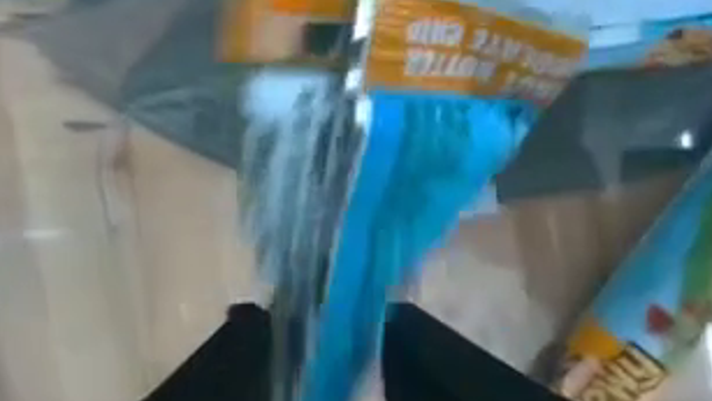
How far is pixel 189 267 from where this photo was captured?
0.250m

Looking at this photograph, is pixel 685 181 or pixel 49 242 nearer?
pixel 685 181

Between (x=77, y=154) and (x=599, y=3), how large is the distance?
0.171m

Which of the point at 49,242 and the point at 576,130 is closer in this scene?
the point at 576,130

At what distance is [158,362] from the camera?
0.839ft

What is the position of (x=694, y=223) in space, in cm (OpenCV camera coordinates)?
(8.2, 0.6, 19.5)

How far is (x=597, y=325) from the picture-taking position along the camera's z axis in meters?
0.205

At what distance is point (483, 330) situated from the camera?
23.3 cm

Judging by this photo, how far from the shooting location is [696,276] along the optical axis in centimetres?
19.3

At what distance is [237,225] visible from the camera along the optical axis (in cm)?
24.5

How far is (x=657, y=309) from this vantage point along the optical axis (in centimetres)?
19.7

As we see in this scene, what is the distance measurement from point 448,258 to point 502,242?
0.054 ft

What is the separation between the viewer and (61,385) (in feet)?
0.869

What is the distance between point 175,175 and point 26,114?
0.200 feet

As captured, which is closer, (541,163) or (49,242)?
(541,163)

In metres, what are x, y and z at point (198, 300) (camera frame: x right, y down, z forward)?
(-0.054, 0.034, 0.251)

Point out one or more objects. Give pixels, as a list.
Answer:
- orange-and-blue granola bar (395, 177)

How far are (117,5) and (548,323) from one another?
6.64 inches
